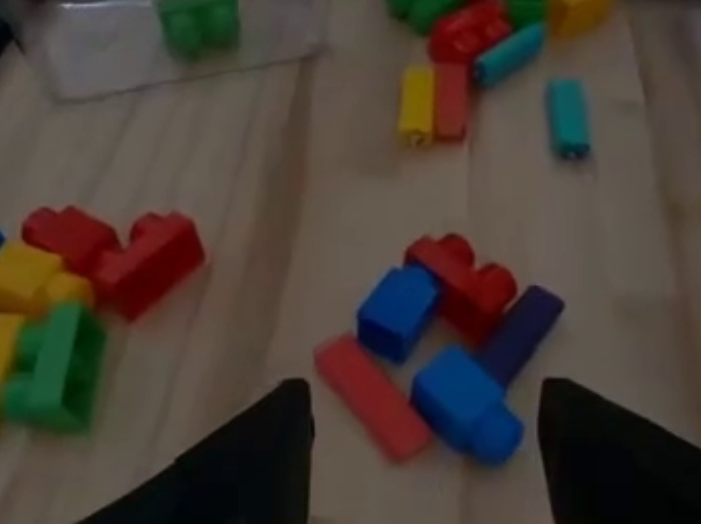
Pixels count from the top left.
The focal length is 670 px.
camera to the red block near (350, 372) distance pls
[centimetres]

Roughly 36 cm

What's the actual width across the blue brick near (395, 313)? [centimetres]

Roughly 4 cm

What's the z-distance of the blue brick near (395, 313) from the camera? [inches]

Roughly 14 in

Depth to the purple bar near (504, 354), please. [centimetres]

Roughly 37 cm

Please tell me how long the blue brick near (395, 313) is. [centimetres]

Roughly 5 cm

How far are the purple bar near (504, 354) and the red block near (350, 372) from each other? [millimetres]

Roughly 86 mm

